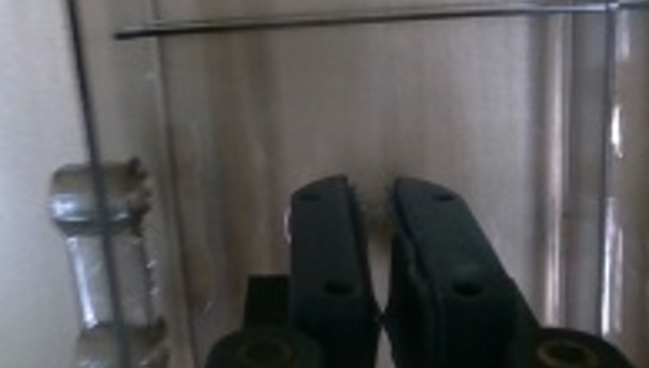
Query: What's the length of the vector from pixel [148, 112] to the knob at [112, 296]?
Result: approx 0.030 m
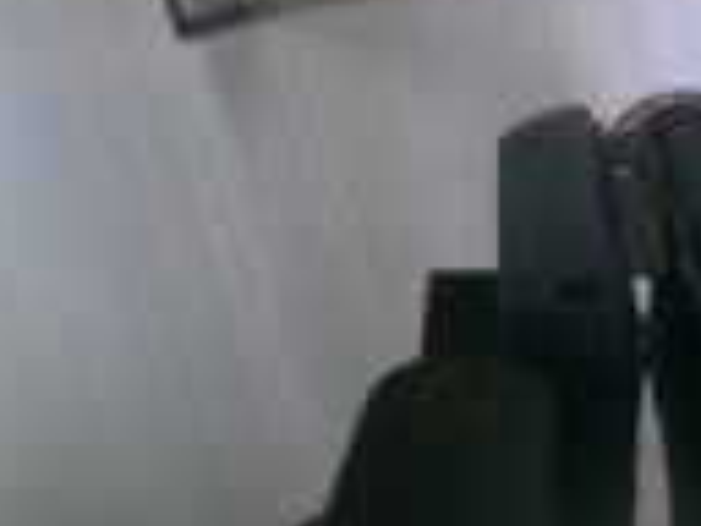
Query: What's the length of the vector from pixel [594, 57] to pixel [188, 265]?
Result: approx 0.061 m
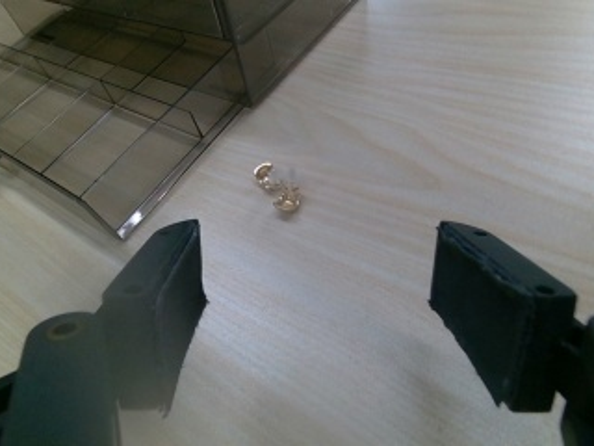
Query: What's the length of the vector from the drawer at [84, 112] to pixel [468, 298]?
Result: approx 0.240 m
